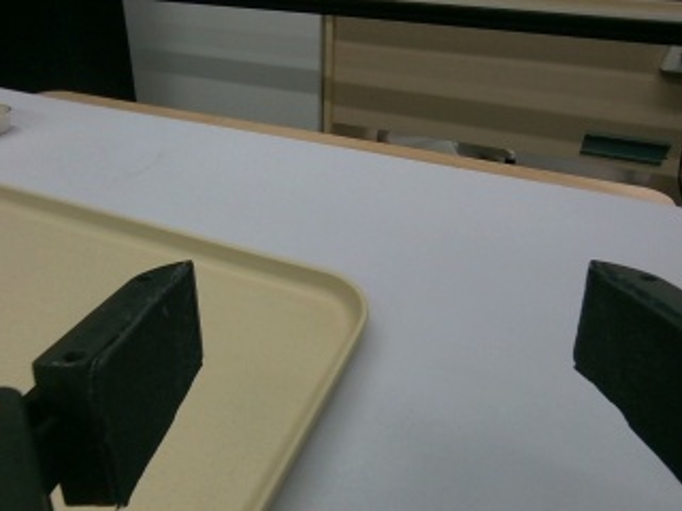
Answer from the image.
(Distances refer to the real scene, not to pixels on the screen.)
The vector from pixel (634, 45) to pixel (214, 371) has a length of 54.4 in.
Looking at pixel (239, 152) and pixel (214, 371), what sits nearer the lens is pixel (214, 371).
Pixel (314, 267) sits 9.7 in from the camera.
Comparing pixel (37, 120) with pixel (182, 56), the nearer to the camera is pixel (37, 120).
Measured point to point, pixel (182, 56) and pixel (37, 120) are 49.5 in apart.
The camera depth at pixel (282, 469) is 5.8 in.
